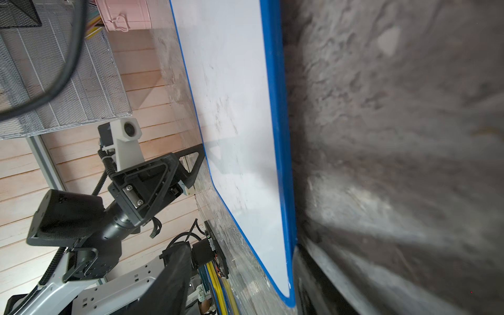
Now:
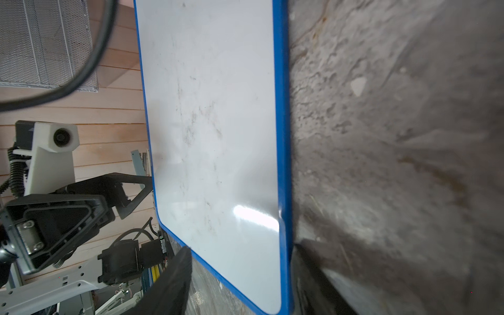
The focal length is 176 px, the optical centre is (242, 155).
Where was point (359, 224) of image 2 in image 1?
[418, 222]
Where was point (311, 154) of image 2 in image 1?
[339, 141]
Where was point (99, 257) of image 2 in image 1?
[160, 257]
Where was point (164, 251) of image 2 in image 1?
[213, 249]
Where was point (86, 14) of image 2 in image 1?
[109, 48]
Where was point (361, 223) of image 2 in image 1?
[422, 221]
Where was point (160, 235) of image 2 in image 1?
[207, 234]
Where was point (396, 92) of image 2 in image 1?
[453, 33]
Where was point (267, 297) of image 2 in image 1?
hidden
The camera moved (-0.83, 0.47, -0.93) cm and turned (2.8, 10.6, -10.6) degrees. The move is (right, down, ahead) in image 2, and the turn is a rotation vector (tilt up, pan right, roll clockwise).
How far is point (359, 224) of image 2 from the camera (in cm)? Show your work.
In image 1: (418, 222)
Lens distortion: small
With the camera's turn undone = (418, 222) rotated by (-2.8, -10.6, 10.6) degrees = (352, 247)
Disparity in y = 247 − 224 = 23 px
Pixels from centre = 247 − 155 = 92 px
Depth = (focal length × move down − pixels from centre × move ahead) / disparity = (176 × 0.47 − 92 × (-0.93)) / 23 = (82.72 − (-85.56)) / 23 = 168.28 / 23 = 7.3 cm
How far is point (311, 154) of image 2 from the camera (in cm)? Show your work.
In image 1: (339, 141)
Lens distortion: small
With the camera's turn undone = (339, 141) rotated by (-2.8, -10.6, 10.6) degrees = (300, 164)
Disparity in x = 300 − 311 = -11 px
Pixels from centre = 300 − 242 = 58 px
Depth = (focal length × move right − pixels from centre × move ahead) / disparity = (176 × (-0.83) − 58 × (-0.93)) / (-11) = (-146.08 − (-53.94)) / (-11) = -92.14 / (-11) = 8.4 cm
